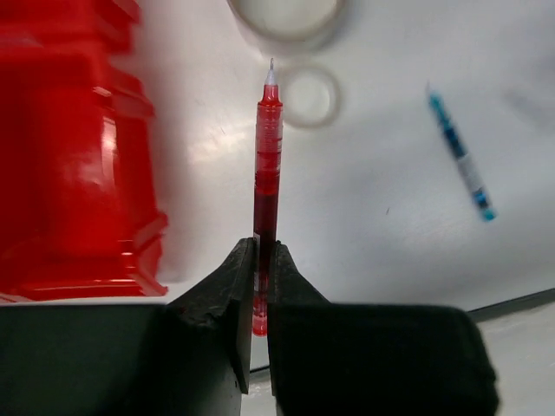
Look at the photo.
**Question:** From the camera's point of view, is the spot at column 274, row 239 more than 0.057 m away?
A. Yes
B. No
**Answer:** A.

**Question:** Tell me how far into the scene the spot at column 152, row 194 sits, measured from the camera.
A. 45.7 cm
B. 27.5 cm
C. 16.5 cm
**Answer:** B.

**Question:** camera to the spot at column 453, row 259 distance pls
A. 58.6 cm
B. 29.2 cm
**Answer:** B.

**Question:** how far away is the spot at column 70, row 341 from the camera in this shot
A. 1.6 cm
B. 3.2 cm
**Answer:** B.

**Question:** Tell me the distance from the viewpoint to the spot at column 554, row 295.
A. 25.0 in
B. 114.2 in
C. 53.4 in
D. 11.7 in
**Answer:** D.

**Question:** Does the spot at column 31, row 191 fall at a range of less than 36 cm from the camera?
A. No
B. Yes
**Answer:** B.

